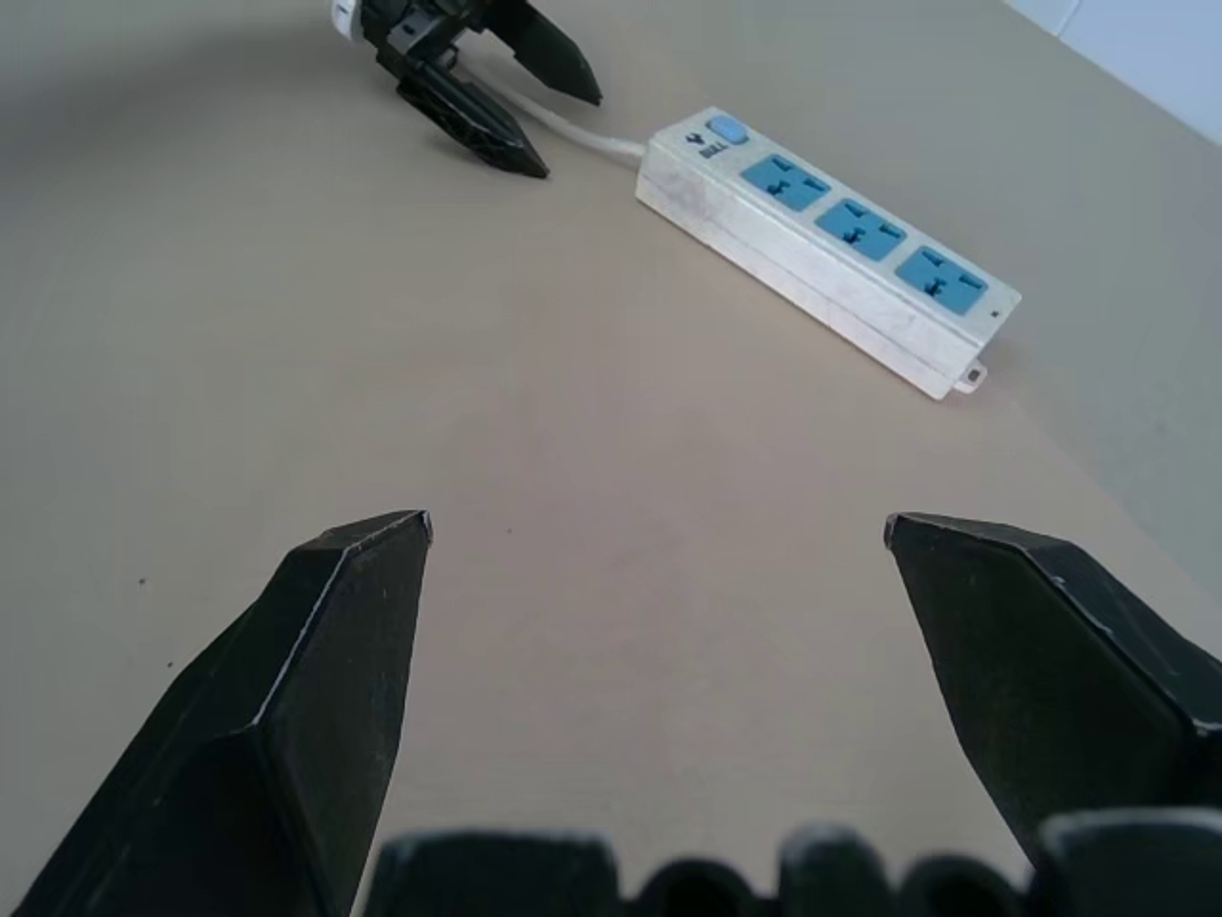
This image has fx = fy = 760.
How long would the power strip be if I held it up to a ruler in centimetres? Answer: 17.3 cm.
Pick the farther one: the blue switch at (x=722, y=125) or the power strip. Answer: The blue switch.
